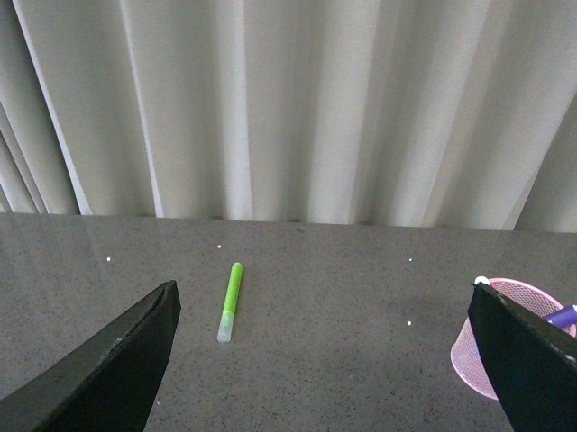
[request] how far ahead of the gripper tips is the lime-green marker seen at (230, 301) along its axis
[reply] 27.5 cm
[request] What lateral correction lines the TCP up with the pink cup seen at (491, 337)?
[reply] Right: 4.3 cm
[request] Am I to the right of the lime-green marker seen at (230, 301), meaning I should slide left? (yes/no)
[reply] Yes
